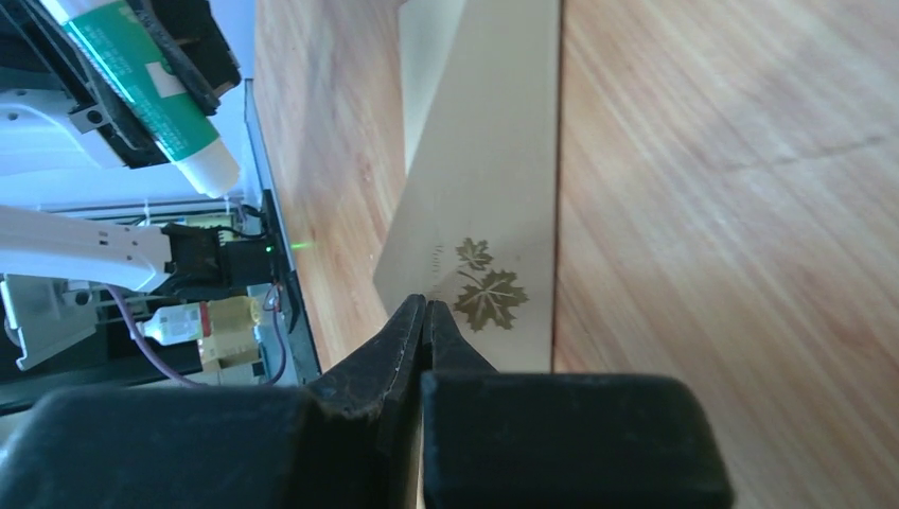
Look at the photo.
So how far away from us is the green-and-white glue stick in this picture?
13.4 cm
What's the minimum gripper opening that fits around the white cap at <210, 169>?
1.8 cm
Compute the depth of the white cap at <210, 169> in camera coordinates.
16.2 cm
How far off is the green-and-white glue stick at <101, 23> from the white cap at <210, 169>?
5.1 cm
